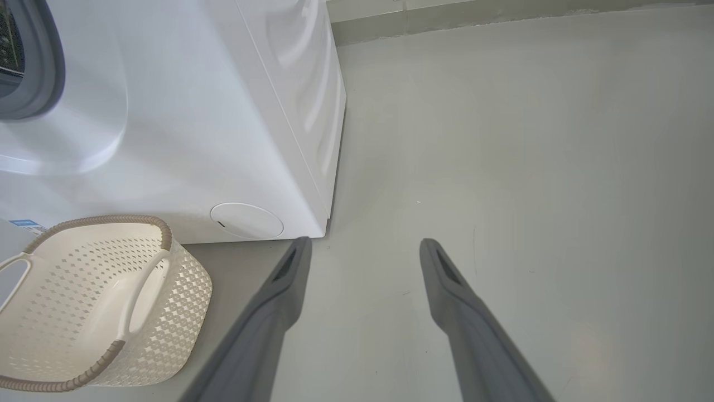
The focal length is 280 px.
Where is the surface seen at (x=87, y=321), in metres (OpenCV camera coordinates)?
(-0.469, 0.211, 0.450)

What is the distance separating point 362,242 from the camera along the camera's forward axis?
44.5 centimetres

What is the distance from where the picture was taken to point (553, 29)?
708 mm

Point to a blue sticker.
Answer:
[27,223]

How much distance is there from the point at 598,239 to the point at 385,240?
0.301 meters

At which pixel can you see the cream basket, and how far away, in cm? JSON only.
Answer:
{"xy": [178, 302], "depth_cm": 35.5}

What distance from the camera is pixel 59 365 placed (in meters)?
0.390

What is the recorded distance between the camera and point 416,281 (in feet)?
1.287

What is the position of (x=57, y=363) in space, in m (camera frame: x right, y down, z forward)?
(-0.464, 0.253, 0.390)

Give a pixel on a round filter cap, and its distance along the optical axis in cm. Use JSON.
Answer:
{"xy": [246, 220], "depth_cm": 40.8}

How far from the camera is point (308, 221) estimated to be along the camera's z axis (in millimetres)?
402

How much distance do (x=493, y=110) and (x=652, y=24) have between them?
21.48 inches

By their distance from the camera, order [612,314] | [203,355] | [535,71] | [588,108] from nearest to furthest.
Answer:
1. [612,314]
2. [203,355]
3. [588,108]
4. [535,71]

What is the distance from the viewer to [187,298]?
0.371m

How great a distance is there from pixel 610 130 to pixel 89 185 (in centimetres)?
83.2

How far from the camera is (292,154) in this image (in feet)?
1.084

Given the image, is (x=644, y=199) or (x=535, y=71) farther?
(x=535, y=71)

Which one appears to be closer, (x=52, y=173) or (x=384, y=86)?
(x=52, y=173)

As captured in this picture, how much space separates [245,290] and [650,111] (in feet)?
2.597

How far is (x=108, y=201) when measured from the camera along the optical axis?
1.252 feet
